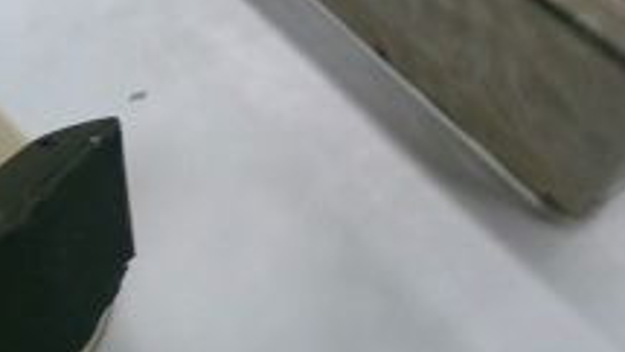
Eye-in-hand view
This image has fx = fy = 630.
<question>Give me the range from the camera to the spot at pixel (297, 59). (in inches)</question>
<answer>9.0 inches</answer>
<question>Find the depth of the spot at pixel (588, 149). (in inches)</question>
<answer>6.0 inches</answer>
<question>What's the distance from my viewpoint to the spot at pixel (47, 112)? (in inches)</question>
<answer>9.0 inches</answer>
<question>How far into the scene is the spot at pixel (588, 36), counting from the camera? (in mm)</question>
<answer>127 millimeters</answer>
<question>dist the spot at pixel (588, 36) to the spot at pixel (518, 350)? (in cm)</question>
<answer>9.4 centimeters</answer>
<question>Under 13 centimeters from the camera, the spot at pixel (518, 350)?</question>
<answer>No</answer>
